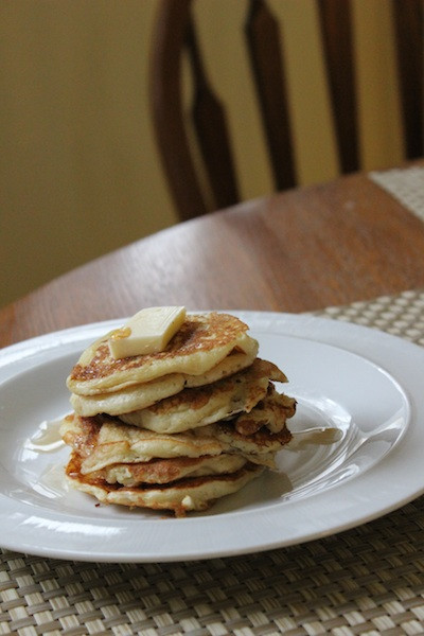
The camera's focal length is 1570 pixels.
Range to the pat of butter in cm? 68.8
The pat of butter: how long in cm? 3.7
